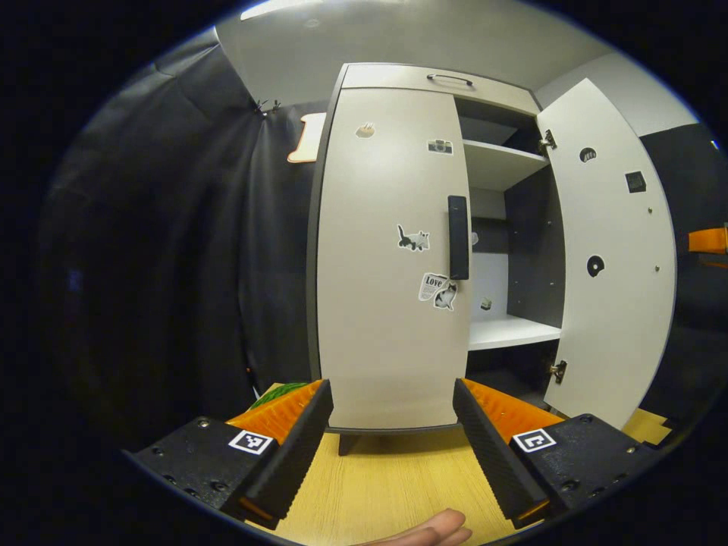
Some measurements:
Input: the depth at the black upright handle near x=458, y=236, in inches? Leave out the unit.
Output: 12.8
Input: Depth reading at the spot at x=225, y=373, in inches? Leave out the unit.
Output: 25.8
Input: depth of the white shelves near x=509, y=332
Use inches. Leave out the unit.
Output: 17.0
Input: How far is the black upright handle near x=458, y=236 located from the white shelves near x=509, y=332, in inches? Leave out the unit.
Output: 11.3
